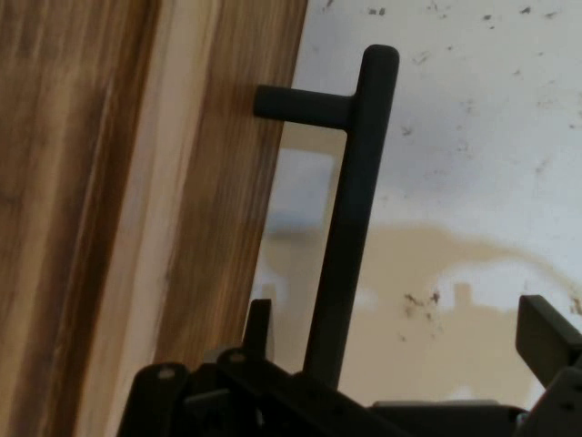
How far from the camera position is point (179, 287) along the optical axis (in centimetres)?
19.2

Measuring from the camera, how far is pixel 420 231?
279 millimetres

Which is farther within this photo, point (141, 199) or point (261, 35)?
point (261, 35)

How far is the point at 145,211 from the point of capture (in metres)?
0.18

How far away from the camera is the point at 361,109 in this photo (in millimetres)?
219

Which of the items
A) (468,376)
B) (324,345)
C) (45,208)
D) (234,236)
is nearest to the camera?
(45,208)

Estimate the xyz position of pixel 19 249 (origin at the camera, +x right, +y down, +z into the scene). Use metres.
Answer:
(-0.085, 0.010, 0.174)

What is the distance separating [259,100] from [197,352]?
10.7 centimetres

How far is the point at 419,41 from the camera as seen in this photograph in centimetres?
28.6

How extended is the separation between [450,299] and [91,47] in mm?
197

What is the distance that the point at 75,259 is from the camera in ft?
0.57

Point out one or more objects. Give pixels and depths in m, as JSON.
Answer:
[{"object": "black bar handle", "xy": [350, 228], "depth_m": 0.216}]

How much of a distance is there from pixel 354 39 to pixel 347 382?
18.0 cm

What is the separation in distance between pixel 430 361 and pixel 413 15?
0.18 meters

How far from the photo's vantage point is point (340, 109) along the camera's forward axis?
22.4cm

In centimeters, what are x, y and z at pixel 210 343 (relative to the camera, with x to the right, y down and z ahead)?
(-3.5, 5.4, 23.6)

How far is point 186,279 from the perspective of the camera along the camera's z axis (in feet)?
0.65
